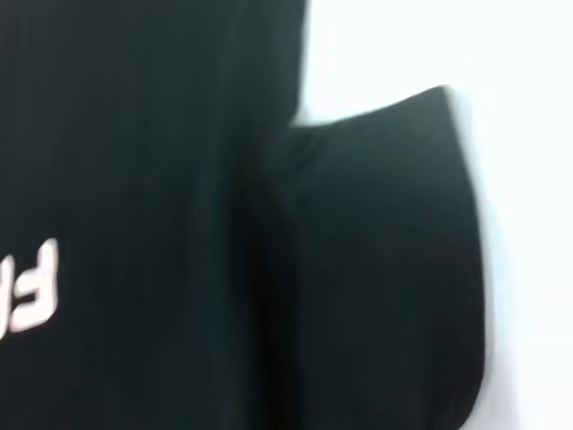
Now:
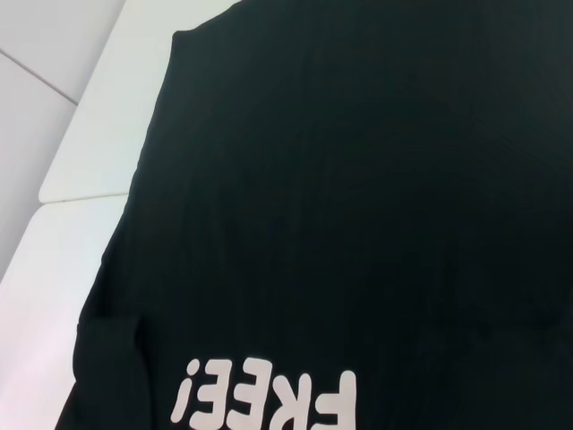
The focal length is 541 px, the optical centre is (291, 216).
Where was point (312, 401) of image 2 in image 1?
[14, 284]
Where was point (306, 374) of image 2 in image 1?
[10, 256]
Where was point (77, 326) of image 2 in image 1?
out of view
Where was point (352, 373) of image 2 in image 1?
[54, 239]
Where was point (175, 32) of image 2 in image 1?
out of view
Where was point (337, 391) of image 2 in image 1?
[36, 265]
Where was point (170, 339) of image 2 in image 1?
out of view
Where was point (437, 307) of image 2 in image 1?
[131, 150]
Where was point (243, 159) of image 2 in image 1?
out of view
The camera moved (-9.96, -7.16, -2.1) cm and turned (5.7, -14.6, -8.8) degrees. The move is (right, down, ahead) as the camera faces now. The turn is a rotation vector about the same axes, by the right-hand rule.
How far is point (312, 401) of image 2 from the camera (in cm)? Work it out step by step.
Match in image 1: (14, 284)
Lens distortion: small
With the camera's turn undone = (14, 284) rotated by (-5.7, 14.6, 8.8) degrees = (158, 301)
Shift in x = 158 − 312 = -154 px
Pixels from centre = 158 − 291 = -133 px
Depth = (focal length × move right − pixels from centre × move ahead) / shift = (541 × (-9.96) − (-133) × (-2.1)) / (-154) = (-5388.36 − 279.3) / (-154) = -5667.66 / (-154) = 36.8 cm
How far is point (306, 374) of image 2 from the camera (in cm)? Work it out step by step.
Match in image 1: (10, 256)
Lens distortion: small
With the camera's turn undone = (10, 256) rotated by (-5.7, 14.6, 8.8) degrees = (159, 275)
Shift in x = 159 − 306 = -147 px
Pixels from centre = 159 − 291 = -132 px
Depth = (focal length × move right − pixels from centre × move ahead) / shift = (541 × (-9.96) − (-132) × (-2.1)) / (-147) = (-5388.36 − 277.2) / (-147) = -5665.56 / (-147) = 38.5 cm
